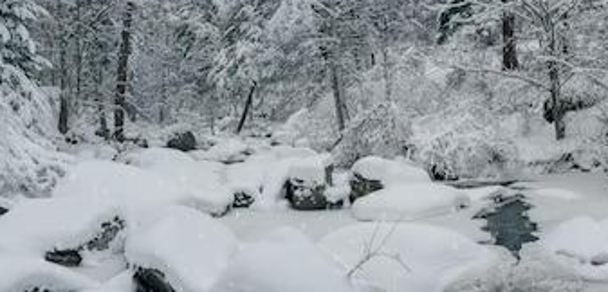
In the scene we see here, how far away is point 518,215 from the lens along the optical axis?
33.1ft

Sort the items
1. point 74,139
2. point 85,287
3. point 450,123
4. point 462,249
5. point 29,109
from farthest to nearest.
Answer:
1. point 74,139
2. point 450,123
3. point 29,109
4. point 462,249
5. point 85,287

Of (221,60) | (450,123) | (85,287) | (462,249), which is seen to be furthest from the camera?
(221,60)

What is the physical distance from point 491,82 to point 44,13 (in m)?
12.4

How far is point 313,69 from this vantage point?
59.9 feet

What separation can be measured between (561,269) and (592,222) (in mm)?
1145

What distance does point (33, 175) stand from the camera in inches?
396

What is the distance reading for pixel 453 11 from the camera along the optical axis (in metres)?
24.3

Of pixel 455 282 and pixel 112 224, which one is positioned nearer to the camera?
pixel 455 282

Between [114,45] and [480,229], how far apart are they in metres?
17.9

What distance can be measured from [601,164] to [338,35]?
799 cm

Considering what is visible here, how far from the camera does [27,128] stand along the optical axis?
10.8 meters

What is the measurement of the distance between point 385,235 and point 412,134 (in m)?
7.64

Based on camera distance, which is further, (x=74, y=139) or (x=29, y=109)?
(x=74, y=139)

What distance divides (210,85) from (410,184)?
2565 centimetres

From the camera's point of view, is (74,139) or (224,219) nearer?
(224,219)

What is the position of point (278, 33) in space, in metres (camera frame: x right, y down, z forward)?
(-0.60, -2.90, 16.57)

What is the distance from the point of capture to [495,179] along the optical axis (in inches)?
548

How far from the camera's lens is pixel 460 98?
1755 cm

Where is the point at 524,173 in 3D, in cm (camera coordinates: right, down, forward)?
(516, 65, 1425)

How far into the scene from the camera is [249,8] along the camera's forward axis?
18380 millimetres

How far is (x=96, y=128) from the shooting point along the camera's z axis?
69.2ft

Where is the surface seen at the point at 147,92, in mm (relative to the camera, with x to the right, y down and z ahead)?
(-7875, -2698, 33710)
